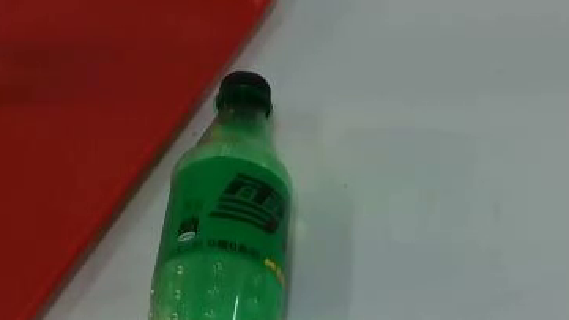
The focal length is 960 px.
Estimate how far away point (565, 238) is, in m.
0.503
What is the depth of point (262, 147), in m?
0.501
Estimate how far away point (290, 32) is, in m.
0.623
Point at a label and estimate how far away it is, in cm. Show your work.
Pixel: (229, 205)
Edges: (169, 206), (287, 226)
Apparent size = √((287 − 169)² + (226 − 206)²) = 120 px
Physical size ≈ 5.7 cm
Distance = focal length × physical size / apparent size = 960 × 5.7 / 120 = 45.6 cm
